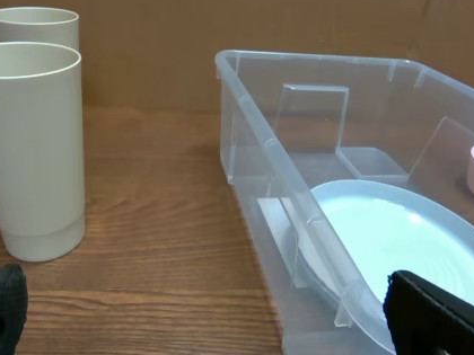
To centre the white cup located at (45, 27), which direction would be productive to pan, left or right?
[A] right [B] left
B
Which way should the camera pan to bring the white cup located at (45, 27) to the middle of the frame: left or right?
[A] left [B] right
A
